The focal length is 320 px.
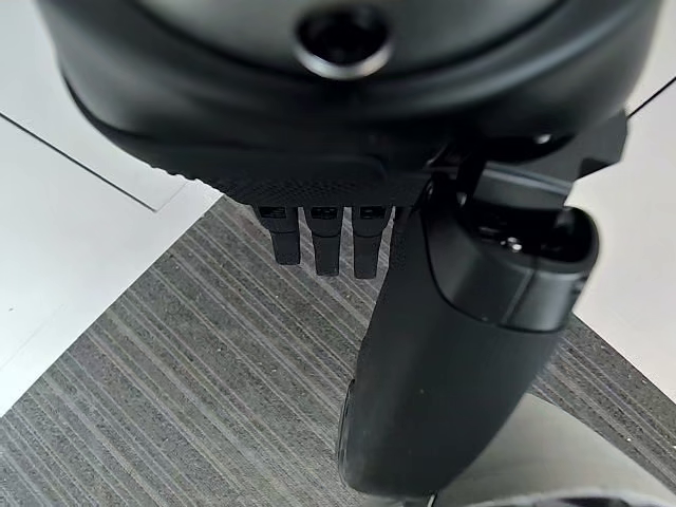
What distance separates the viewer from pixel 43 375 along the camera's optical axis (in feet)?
1.766

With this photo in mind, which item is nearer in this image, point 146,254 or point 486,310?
point 486,310

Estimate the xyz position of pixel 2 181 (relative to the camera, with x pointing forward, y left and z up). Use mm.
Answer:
(315, 352, 86)

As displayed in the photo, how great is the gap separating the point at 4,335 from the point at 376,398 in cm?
60.2

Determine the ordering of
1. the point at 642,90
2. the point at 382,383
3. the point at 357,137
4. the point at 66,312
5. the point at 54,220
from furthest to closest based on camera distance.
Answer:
the point at 66,312, the point at 54,220, the point at 642,90, the point at 382,383, the point at 357,137

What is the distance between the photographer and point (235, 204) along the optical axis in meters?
0.588

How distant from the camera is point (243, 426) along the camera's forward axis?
0.525 m

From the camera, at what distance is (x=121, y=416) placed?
1.726ft

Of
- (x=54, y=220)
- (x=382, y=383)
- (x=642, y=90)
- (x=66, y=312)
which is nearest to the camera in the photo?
(x=382, y=383)

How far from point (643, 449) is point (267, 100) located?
74.9cm

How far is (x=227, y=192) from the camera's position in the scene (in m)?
0.078

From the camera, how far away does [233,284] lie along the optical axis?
562 mm

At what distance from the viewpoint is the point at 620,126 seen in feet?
0.204

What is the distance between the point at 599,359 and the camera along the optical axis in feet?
1.754

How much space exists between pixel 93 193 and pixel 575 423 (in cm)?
52.4

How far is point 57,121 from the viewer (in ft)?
1.049

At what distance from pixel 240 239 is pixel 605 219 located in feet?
1.750

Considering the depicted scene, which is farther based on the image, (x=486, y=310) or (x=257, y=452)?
(x=257, y=452)

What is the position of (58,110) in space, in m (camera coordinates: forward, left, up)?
(0.314, 0.293, 0.155)

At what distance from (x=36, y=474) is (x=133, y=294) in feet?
1.075

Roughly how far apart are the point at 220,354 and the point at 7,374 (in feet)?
1.035

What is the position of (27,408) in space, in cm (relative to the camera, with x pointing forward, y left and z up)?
(52.8, 54.6, -23.8)

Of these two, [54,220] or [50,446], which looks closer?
[54,220]
